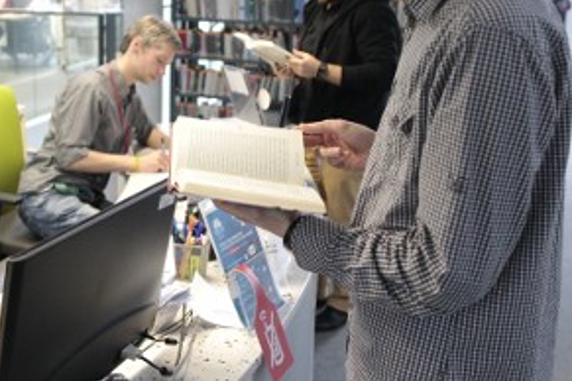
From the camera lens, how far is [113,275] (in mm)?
1522

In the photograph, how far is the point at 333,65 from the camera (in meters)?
3.77

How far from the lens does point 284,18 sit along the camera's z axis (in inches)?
270

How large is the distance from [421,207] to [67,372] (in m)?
0.68

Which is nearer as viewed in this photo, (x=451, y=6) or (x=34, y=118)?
(x=451, y=6)

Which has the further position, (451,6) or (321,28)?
(321,28)

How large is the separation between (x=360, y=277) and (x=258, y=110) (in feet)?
6.37

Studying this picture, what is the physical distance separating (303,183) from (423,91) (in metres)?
0.32

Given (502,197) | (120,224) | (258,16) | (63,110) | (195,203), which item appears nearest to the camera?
(502,197)

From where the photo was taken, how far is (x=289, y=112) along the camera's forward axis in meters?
4.15

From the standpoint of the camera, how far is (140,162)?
131 inches

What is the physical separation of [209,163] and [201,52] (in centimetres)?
574

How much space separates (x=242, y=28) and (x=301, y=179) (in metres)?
5.62

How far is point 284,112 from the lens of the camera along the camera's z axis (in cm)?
427

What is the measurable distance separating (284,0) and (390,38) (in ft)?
10.5

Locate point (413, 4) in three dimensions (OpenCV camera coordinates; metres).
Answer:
(0.20, -0.29, 1.32)

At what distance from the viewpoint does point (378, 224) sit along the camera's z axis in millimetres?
1318

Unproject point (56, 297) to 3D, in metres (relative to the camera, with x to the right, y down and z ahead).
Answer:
(-0.37, 0.17, 1.34)

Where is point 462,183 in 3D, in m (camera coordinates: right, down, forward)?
(0.23, -0.01, 1.16)

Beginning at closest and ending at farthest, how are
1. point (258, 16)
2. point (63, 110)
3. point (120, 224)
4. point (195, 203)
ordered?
point (120, 224)
point (195, 203)
point (63, 110)
point (258, 16)

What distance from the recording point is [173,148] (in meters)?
1.47

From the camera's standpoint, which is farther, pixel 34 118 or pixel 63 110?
pixel 34 118

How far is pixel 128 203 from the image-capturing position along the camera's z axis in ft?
4.90
